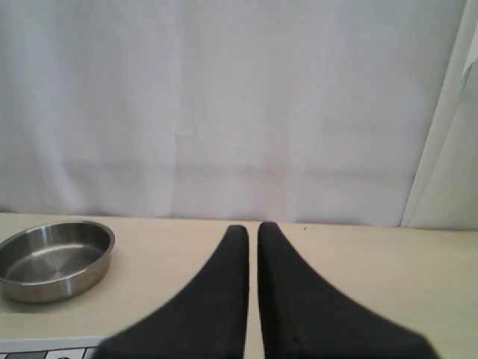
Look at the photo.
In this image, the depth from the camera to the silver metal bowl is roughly 24.5 in.
